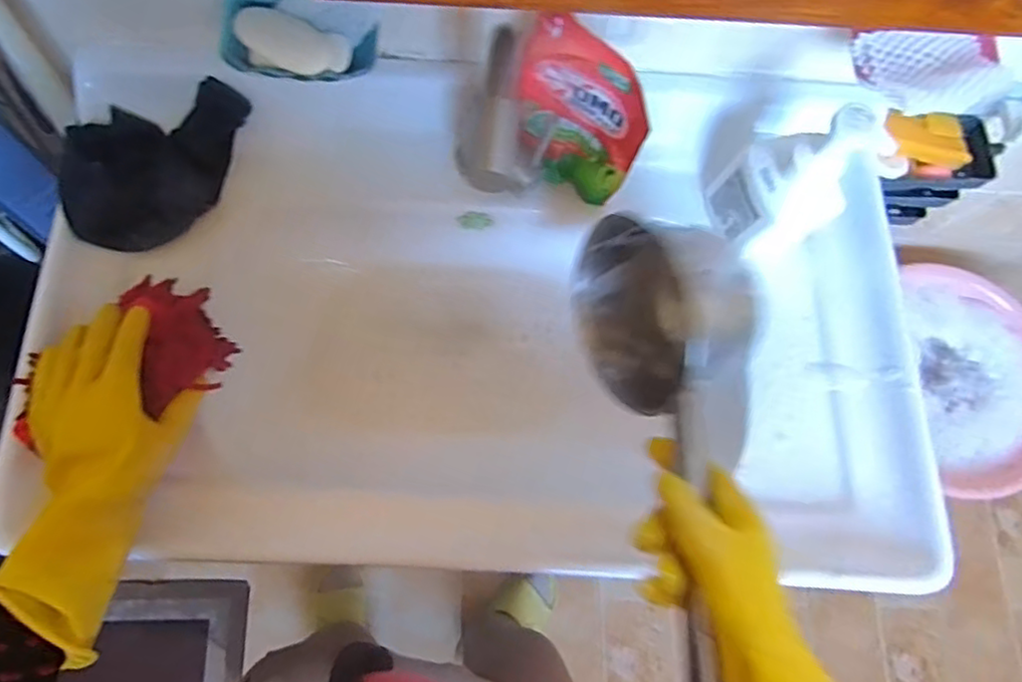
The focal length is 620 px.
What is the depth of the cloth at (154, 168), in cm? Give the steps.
Edges: (60, 164), (230, 164)
Real size ≈ 16.9 cm
Size in pixels = 230 - 60 = 170 px
Distance = focal length * real size / size in pixels = 620 * 16.9 / 170 = 61.6 cm
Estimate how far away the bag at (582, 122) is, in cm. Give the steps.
Edges: (584, 25), (584, 202)
Real size ≈ 15.7 cm
Size in pixels = 202 - 25 = 177 px
Distance = focal length * real size / size in pixels = 620 * 15.7 / 177 = 55.0 cm
